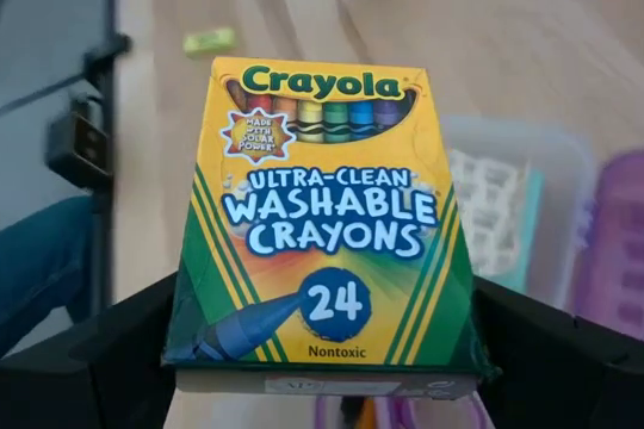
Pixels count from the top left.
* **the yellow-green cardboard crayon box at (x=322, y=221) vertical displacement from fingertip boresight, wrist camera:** 0.9 inches up
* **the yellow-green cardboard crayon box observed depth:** 3.5 inches
